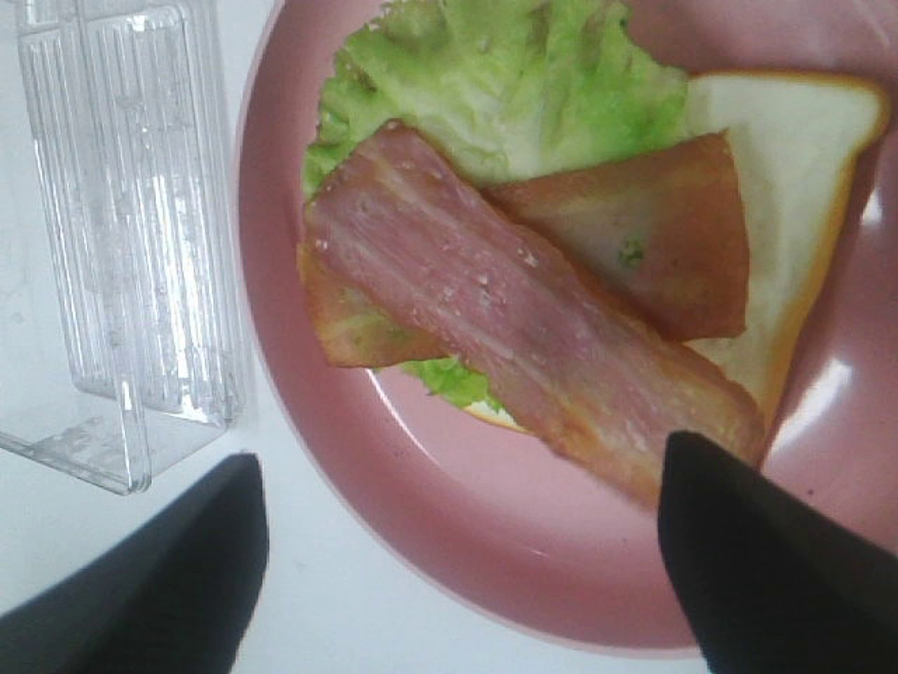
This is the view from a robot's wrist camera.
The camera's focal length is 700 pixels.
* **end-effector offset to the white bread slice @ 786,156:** Right by 7.0 centimetres / up by 5.0 centimetres / forward by 4.4 centimetres
